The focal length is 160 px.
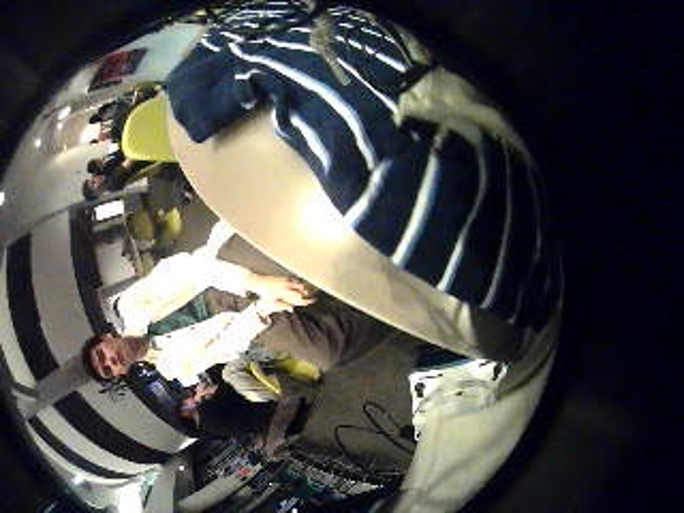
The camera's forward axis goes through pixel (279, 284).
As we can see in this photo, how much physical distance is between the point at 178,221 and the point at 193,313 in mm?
2359

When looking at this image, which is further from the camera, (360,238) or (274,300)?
(274,300)

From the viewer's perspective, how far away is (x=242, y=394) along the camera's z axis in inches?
39.06

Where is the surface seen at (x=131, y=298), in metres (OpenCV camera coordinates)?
(-0.550, 0.051, 0.462)

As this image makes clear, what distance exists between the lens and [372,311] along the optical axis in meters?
0.096

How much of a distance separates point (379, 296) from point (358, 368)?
128.1cm

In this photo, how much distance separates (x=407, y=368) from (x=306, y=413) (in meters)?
0.818

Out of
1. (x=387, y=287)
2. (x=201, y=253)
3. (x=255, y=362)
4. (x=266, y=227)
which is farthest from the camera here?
(x=255, y=362)

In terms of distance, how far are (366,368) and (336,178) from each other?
1318 mm

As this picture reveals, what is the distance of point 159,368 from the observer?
1.808ft

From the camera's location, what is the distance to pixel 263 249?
0.460 feet

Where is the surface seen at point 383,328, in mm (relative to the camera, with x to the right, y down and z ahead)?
(333, 138, 442)

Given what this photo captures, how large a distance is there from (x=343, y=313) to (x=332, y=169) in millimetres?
429

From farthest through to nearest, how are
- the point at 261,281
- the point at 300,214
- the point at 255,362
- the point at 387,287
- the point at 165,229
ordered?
the point at 165,229 > the point at 255,362 > the point at 261,281 > the point at 300,214 > the point at 387,287

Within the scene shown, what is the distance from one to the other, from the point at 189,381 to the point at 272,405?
87.5cm

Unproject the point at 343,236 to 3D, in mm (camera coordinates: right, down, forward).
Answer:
(40, -30, 92)

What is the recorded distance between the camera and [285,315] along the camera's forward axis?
483 millimetres

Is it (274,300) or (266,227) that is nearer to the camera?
(266,227)

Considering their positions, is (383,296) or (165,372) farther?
(165,372)

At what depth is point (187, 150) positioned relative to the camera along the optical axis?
16.6cm

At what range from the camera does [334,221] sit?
9.2cm

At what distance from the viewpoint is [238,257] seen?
1.589 feet

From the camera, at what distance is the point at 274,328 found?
0.493 meters
